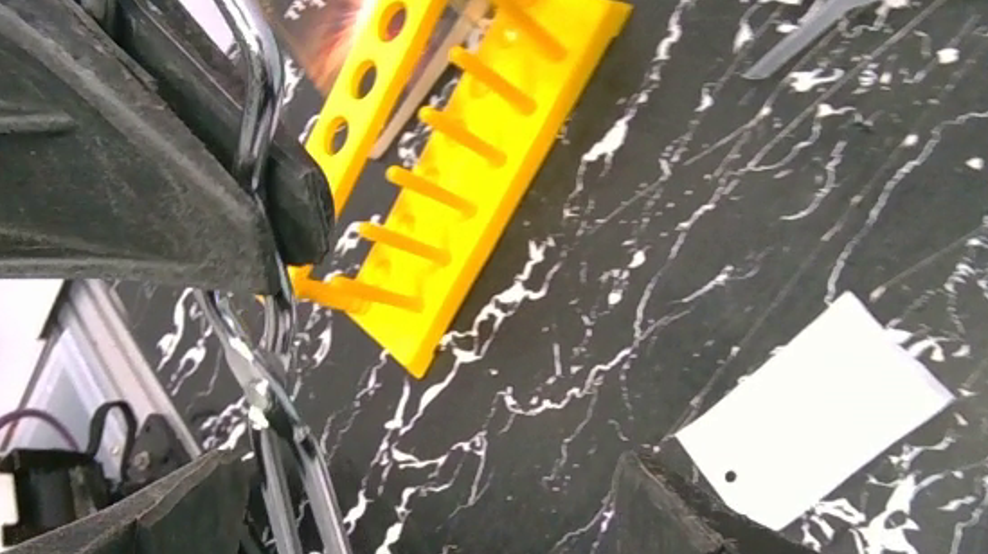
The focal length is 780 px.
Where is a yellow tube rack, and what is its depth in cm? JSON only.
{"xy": [556, 24], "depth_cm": 42.6}
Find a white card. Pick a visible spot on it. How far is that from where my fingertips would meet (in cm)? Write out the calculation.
Where the fingertips would meet: pixel (424, 467), depth ≈ 14.9 cm
White card: pixel (843, 393), depth ≈ 32.4 cm
Ahead = object depth − fingertip depth = 32.4 − 14.9 = 17.5 cm
Right of the fingertips ≈ 16.5 cm
Down from the fingertips ≈ -1.0 cm
Distance = √(ahead² + right² + down²) = √(17.5² + 16.5² + (-1.0)²) = 24.1 cm
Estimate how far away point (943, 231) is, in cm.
31.1
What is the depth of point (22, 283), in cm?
74.1
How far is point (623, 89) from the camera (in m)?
0.411
